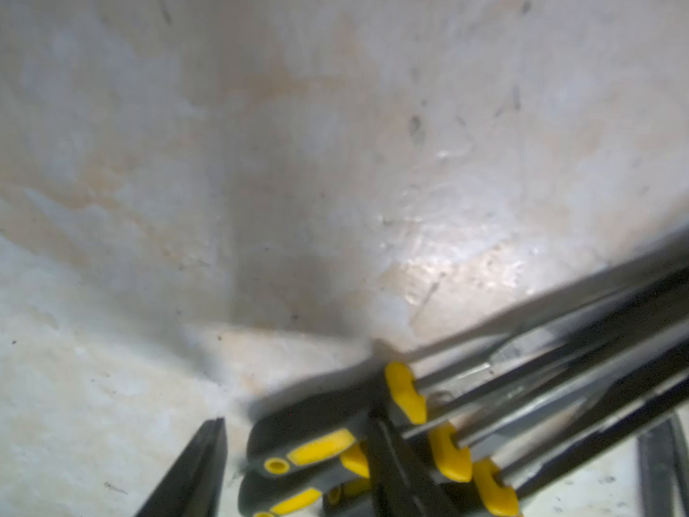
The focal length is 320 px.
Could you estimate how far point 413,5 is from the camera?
0.053m

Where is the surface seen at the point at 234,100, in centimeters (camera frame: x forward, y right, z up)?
(5.9, -2.1, 2.9)

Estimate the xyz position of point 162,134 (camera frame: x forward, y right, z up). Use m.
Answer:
(0.062, -0.038, 0.024)

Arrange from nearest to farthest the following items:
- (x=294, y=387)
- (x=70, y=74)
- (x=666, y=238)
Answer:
(x=70, y=74) → (x=666, y=238) → (x=294, y=387)

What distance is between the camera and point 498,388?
96mm

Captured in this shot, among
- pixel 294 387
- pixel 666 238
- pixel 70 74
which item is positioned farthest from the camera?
pixel 294 387

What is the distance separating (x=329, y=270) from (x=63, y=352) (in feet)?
0.305

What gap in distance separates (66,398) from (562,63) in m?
0.166

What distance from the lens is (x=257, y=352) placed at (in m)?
0.093

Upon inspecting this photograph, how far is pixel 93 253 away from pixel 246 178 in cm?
4.7

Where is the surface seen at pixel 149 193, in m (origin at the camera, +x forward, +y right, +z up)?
(0.068, -0.045, 0.014)

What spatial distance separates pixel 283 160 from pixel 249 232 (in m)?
0.018

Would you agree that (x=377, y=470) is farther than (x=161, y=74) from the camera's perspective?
Yes

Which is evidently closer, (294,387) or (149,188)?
(149,188)

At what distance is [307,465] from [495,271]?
79mm

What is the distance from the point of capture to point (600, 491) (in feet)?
0.418

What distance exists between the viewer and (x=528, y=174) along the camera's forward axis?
6.8 centimetres

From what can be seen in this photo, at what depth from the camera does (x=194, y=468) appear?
6.9 centimetres

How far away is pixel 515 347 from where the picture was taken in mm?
92

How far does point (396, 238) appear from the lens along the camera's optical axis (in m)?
0.075

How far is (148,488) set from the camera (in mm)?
138

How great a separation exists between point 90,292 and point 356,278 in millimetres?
74
